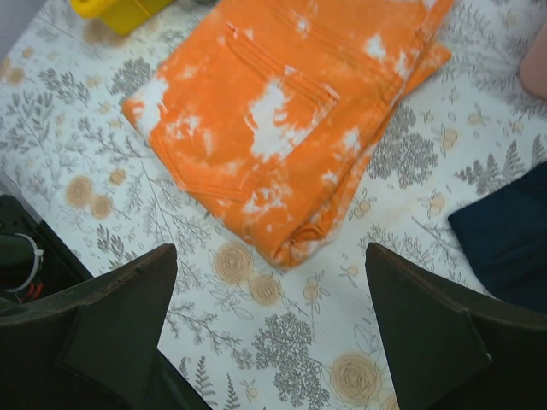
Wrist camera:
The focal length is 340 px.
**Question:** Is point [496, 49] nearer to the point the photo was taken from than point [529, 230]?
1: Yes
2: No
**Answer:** 2

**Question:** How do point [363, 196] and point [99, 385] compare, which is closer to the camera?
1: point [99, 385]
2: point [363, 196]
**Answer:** 1

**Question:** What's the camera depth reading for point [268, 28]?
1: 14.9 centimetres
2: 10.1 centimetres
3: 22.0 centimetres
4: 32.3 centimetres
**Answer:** 4

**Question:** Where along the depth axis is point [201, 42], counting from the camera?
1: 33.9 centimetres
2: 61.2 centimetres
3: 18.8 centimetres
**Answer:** 1

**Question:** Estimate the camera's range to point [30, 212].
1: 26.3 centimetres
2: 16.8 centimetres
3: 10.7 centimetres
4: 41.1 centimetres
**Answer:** 4

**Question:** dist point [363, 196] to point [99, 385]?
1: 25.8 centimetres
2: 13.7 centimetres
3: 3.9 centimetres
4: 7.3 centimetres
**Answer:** 1

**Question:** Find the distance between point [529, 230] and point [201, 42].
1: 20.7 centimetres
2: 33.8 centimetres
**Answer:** 2

